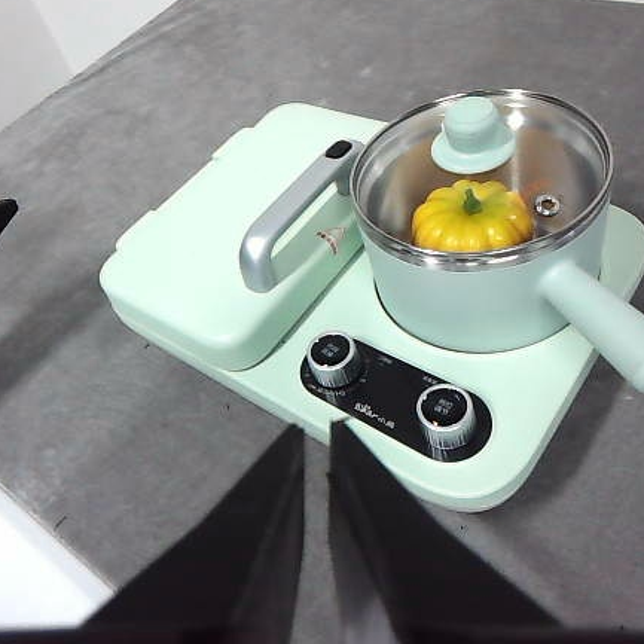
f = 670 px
> Would shoving the lid rightward bring it closer to the middle of the picture?
no
> Once the photo is flipped top to bottom, which side of the frame holds the pumpkin, left or right?
right
> To push the lid off the farther of the photo's left and right edges, which side of it do I poke, left or right?
right
